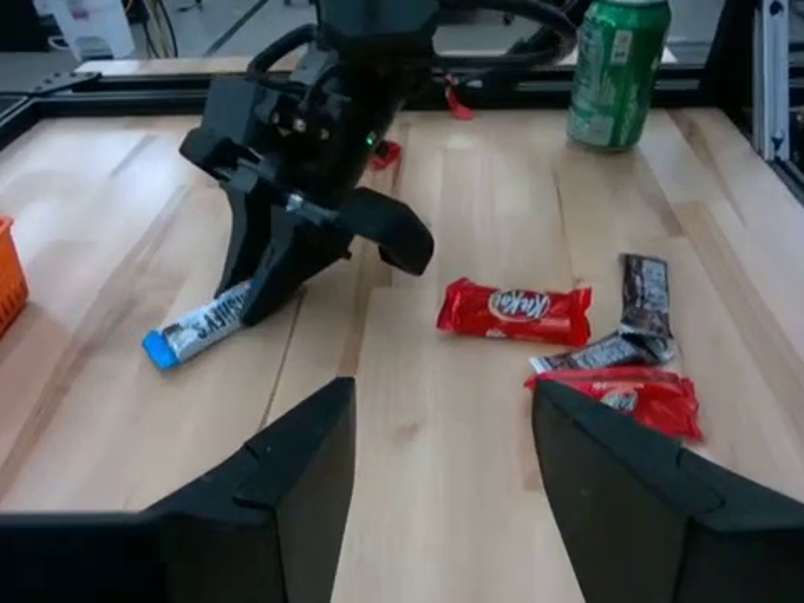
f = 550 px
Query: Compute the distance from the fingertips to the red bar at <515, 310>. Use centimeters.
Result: 21.8
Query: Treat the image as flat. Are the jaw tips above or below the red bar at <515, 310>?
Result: below
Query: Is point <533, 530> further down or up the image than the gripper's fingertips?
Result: down
